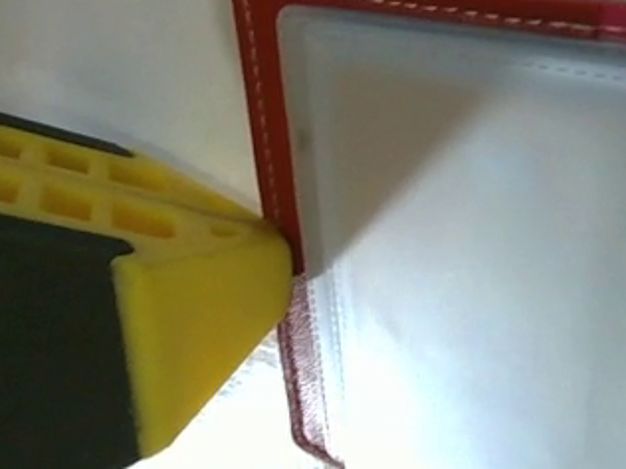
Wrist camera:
- Range to the surface at (490,129)?
- 0.094 m.
- Range to the surface at (216,361)?
- 0.126 m.
- Range to the surface at (242,179)?
- 0.149 m.
- Range to the surface at (56,278)?
- 0.105 m.
- Range to the surface at (401,264)?
- 0.115 m.
- Range to the surface at (36,464)?
- 0.115 m.
- How far off is the surface at (56,278) from the surface at (242,179)?
- 0.051 m.
